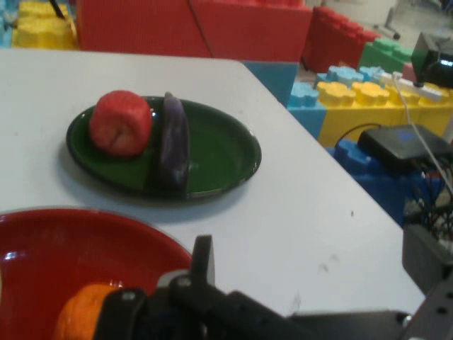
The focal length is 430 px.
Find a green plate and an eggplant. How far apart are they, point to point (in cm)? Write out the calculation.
Green plate: pixel (225, 151), depth ≈ 54.8 cm
Eggplant: pixel (175, 146), depth ≈ 47.6 cm
Gap in the image plane ≈ 5.6 cm
Depth gap = 54.8 − 47.6 = 7.2 cm
Distance = √(gap in the image plane² + depth gap²) = √(5.6² + 7.2²) = 9.1 cm
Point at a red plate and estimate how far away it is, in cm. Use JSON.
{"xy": [57, 251], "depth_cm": 35.8}
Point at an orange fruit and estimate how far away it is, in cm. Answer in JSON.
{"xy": [78, 319], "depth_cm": 26.3}
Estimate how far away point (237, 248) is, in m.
0.415
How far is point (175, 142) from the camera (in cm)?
48.5
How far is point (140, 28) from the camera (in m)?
1.027
